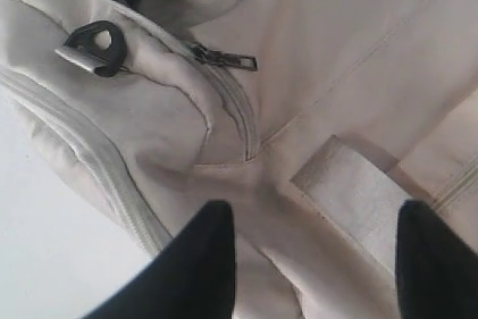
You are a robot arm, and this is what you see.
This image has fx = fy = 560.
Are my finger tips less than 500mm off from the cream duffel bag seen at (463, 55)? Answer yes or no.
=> yes
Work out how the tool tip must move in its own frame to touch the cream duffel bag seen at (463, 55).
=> right 97mm, down 31mm, forward 239mm
